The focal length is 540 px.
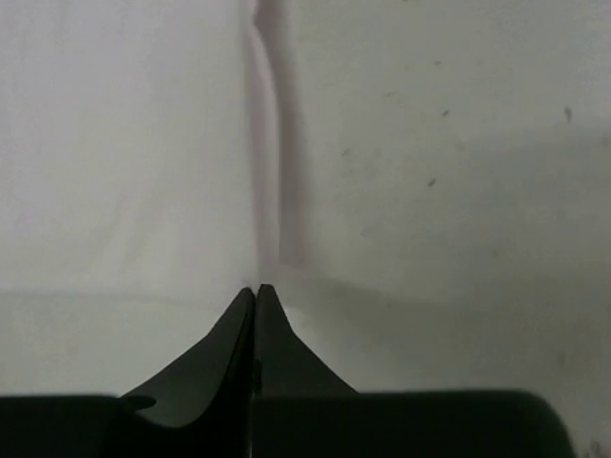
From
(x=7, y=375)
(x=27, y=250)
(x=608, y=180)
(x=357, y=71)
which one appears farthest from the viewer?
(x=7, y=375)

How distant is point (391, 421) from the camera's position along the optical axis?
1.30 inches

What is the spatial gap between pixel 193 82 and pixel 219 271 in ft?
0.223

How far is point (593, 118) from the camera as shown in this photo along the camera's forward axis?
113 millimetres

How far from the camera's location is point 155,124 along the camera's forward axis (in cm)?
20.2

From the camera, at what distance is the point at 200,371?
88 mm

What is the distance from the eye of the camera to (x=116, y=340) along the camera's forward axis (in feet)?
0.851

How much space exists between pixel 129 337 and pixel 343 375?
0.125 metres

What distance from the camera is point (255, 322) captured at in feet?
0.388

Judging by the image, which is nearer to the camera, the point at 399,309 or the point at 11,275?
the point at 399,309

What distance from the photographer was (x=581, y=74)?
0.372 feet

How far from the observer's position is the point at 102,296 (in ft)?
0.841

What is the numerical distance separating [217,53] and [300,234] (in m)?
0.066

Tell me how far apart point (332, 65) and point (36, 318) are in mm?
259

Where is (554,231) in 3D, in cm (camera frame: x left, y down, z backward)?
(-5.6, 0.1, -12.2)

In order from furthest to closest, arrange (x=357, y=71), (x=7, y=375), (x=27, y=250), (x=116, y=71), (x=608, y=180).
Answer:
(x=7, y=375)
(x=27, y=250)
(x=116, y=71)
(x=357, y=71)
(x=608, y=180)

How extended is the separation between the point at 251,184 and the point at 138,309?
100 mm

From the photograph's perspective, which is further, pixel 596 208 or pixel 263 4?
pixel 263 4

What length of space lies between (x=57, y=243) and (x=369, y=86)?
0.199 meters

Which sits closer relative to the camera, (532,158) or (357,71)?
(532,158)

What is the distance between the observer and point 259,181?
17.5 centimetres

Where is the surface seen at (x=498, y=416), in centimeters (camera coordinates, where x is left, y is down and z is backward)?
(-1.2, 1.2, -3.3)

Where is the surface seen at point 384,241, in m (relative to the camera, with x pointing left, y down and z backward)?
(-0.022, 0.003, -0.151)
